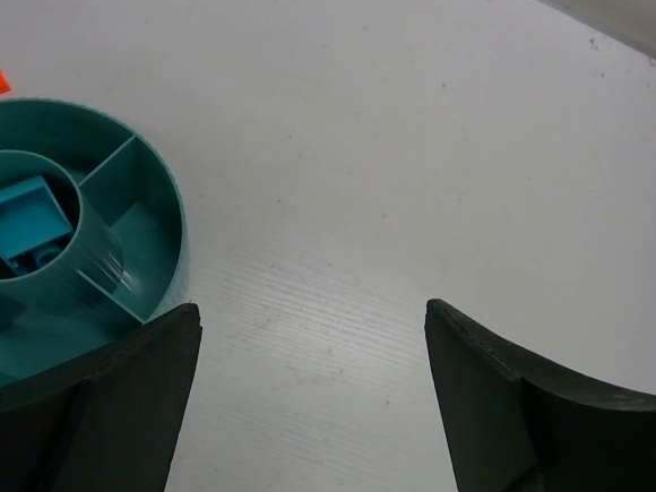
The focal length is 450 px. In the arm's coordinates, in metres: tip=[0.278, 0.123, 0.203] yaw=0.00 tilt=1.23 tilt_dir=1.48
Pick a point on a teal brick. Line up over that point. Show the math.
Teal brick: pixel (26, 222)
Going straight down, the gripper lands at: (263, 366)
Offset right in the picture ~ -0.121 m
Offset up in the picture ~ 0.052 m
Picture right, in the arm's axes = (cos(yaw), sin(yaw)) = (cos(0.00), sin(0.00)) = (1.000, 0.000)
Picture up, in the arm's axes = (-sin(yaw), cos(yaw)) = (0.000, 1.000)
Move = offset right * picture right + offset up * picture up = -0.121 * (1.000, 0.000) + 0.052 * (0.000, 1.000) = (-0.121, 0.052) m
Target = tip + move = (0.278, 0.123) + (-0.121, 0.052) = (0.157, 0.175) m
Distance to move = sqrt((-0.121)**2 + 0.052**2) = 0.132 m
Already lined up (within 0.02 m)? 0.132 >= 0.02, so no
